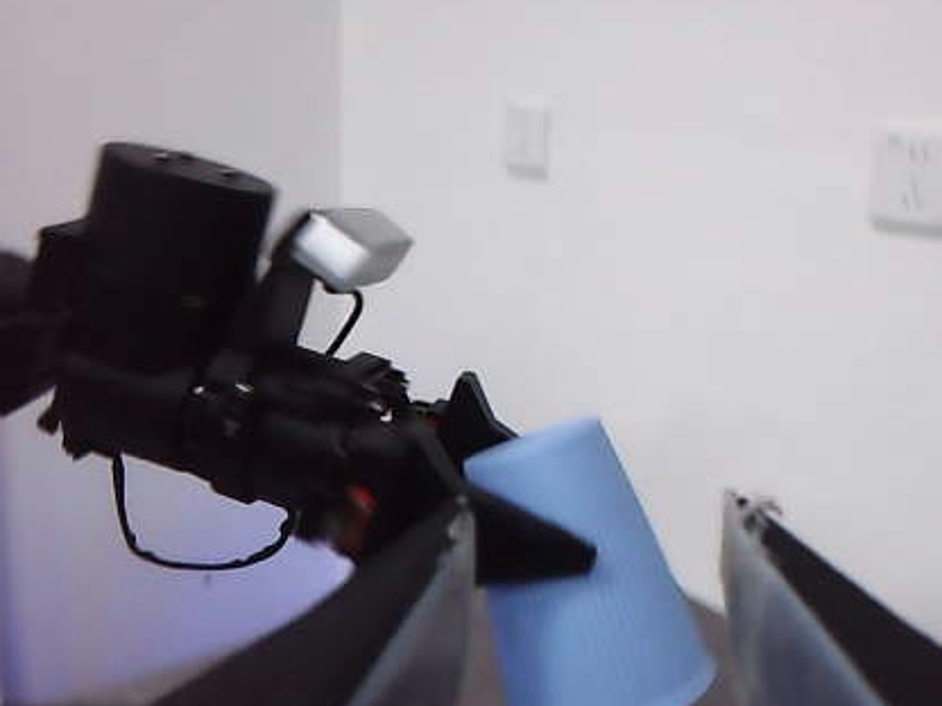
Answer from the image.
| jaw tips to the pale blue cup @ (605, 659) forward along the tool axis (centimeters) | 17.7 |
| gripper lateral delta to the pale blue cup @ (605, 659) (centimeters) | 0.3 to the left |
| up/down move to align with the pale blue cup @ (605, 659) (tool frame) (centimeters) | 16.7 down |
